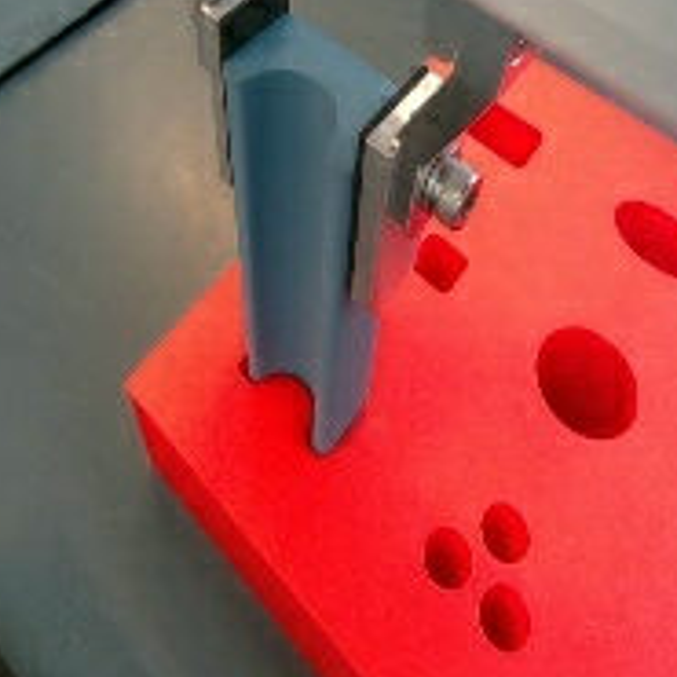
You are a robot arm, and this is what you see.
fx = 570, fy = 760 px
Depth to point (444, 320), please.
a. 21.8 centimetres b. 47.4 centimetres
a
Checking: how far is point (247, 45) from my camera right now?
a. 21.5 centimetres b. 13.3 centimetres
b
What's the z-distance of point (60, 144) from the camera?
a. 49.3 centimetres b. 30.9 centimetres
b
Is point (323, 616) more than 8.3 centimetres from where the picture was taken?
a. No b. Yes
b
